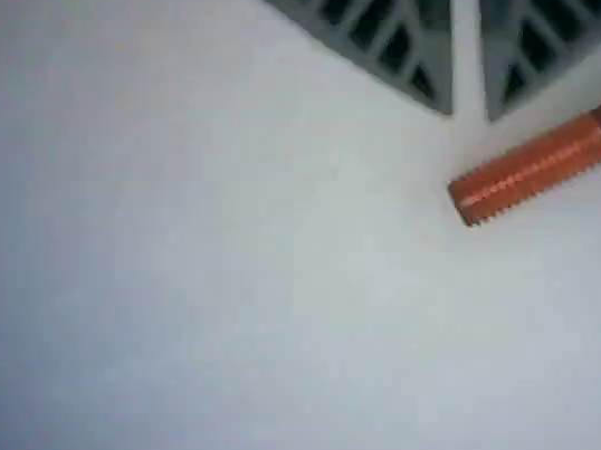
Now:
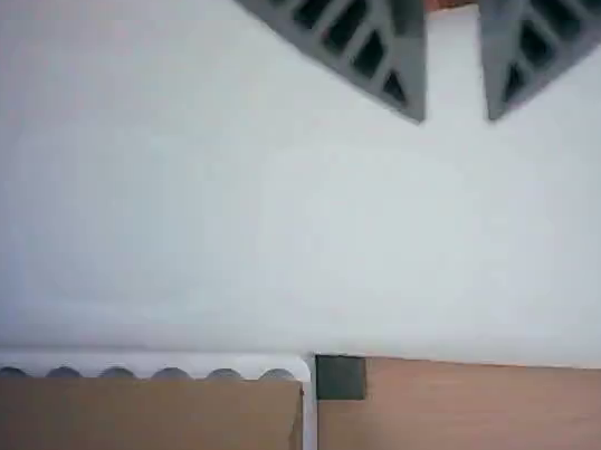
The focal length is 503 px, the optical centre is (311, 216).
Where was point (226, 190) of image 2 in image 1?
[114, 154]
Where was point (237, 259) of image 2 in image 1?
[138, 224]
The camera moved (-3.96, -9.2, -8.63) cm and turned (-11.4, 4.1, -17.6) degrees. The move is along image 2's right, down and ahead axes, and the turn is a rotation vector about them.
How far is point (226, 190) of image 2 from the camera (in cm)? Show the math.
Match in image 1: (114, 154)
Lens distortion: small
Corrected for the turn = (114, 154) rotated by (11.4, -4.1, 17.6) degrees = (106, -23)
Shift in y = -23 - 190 = -213 px
Pixels from centre = -23 - 216 = -239 px
Depth = (focal length * move down - pixels from centre * move ahead) / shift = (503 * (-9.2) - (-239) * (-8.63)) / (-213) = (-4627.6 - 2062.57) / (-213) = -6690.17 / (-213) = 31.4 cm
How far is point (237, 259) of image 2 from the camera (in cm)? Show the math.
Match in image 1: (138, 224)
Lens distortion: small
Corrected for the turn = (138, 224) rotated by (11.4, -4.1, 17.6) degrees = (113, 61)
Shift in y = 61 - 259 = -198 px
Pixels from centre = 61 - 216 = -155 px
Depth = (focal length * move down - pixels from centre * move ahead) / shift = (503 * (-9.2) - (-155) * (-8.63)) / (-198) = (-4627.6 - 1337.65) / (-198) = -5965.25 / (-198) = 30.1 cm
